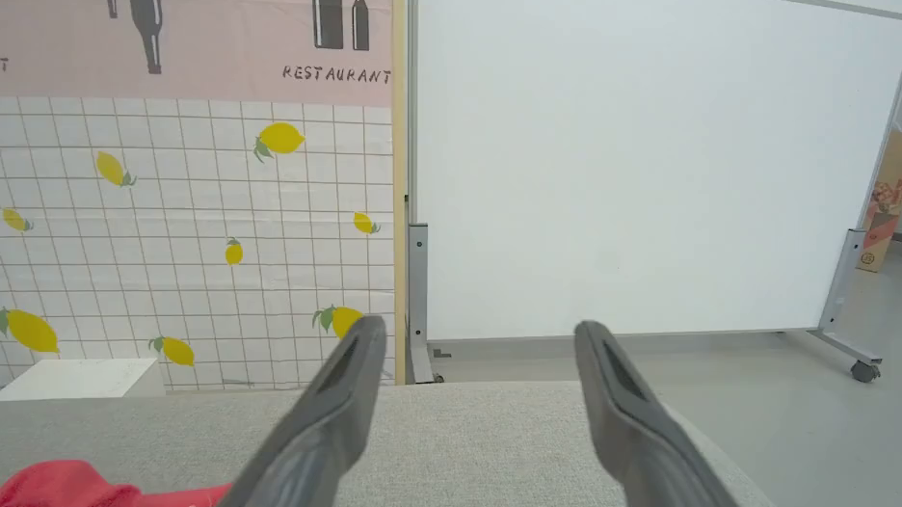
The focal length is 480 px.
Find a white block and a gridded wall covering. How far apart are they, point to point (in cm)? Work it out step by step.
White block: pixel (118, 378), depth: about 84.1 cm
Gridded wall covering: pixel (96, 226), depth: about 80.9 cm
Gap across the image: about 27.1 cm
Depth gap = 84.1 - 80.9 = 3.2 cm
Straight-line distance = sqrt(gap across the image^2 + depth gap^2) = sqrt(27.1^2 + 3.2^2) = 27.3 cm
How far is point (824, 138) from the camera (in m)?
1.140
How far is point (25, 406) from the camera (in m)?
0.409
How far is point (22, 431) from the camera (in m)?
0.371
